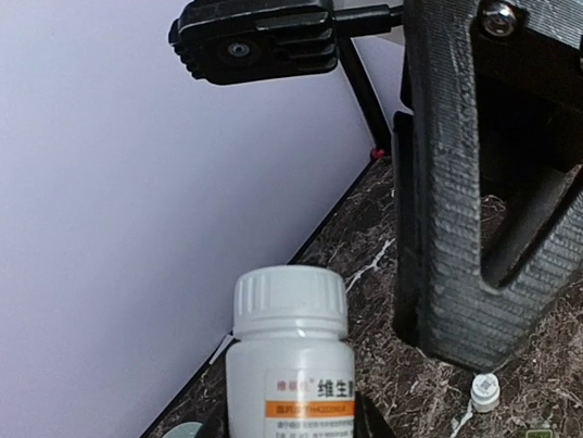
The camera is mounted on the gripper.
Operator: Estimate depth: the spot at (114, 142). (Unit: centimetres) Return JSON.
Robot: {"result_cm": 45.5}
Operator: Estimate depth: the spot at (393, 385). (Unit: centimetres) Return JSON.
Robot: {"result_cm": 39.1}
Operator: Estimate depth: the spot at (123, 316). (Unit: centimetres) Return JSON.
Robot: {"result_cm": 48.4}
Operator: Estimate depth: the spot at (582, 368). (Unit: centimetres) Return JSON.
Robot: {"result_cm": 28.2}
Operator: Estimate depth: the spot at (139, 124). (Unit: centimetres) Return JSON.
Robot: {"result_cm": 47.6}
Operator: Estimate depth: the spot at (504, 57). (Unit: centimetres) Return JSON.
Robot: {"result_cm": 6.1}
